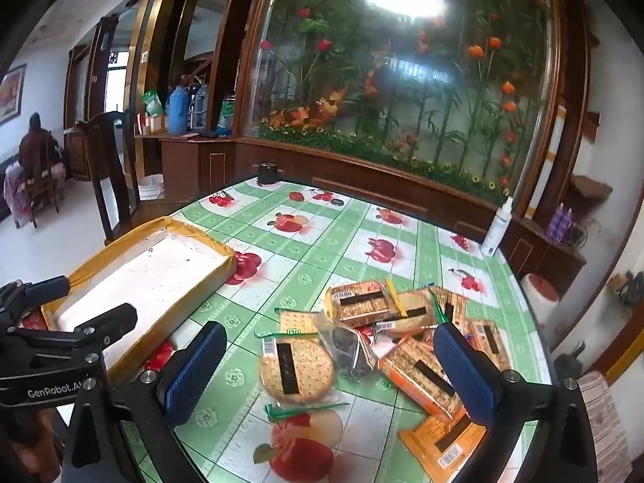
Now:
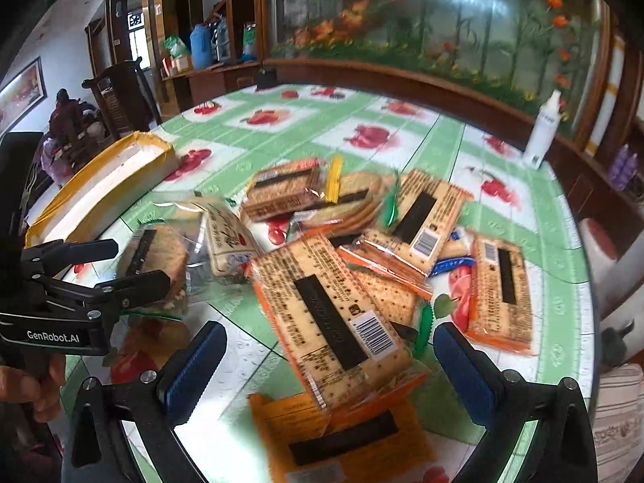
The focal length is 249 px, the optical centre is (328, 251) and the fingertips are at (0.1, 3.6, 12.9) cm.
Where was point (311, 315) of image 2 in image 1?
[427, 378]
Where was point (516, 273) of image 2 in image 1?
[495, 337]
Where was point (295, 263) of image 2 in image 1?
[408, 355]
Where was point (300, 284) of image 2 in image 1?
[417, 366]
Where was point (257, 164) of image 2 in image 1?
[316, 278]
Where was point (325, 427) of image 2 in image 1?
[445, 429]
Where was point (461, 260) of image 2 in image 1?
[467, 337]
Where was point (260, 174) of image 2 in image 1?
[336, 292]
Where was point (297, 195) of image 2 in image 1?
[382, 313]
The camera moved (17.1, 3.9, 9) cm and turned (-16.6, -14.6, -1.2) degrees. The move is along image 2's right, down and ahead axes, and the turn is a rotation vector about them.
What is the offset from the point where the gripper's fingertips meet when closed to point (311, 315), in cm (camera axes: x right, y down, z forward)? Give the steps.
Same point in image 1: (427, 378)
Lens distortion: too large to triangulate
Depth by eye ≈ 13.2 cm
Right of the camera = (x − centre x) × depth / focal length = (311 − 328) × 13.2 / 249 = -0.9 cm
Down from the camera = (y − centre y) × depth / focal length = (315 − 251) × 13.2 / 249 = 3.4 cm
Offset = (right, down, depth) − fingertips = (-0.9, 3.4, 13.2) − (0.1, 3.6, 12.9) = (-1.0, -0.2, 0.3) cm
Between the fingers? yes
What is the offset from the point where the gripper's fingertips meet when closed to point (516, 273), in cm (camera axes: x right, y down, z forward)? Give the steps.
Same point in image 1: (495, 337)
Lens distortion: too large to triangulate
Depth by eye ≈ 17.3 cm
Right of the camera ≈ 16.6 cm
Down from the camera ≈ 2.0 cm
Offset = (right, down, depth) − fingertips = (16.6, 2.0, 17.3) − (0.1, 3.6, 12.9) = (16.5, -1.6, 4.4) cm
Between the fingers? no
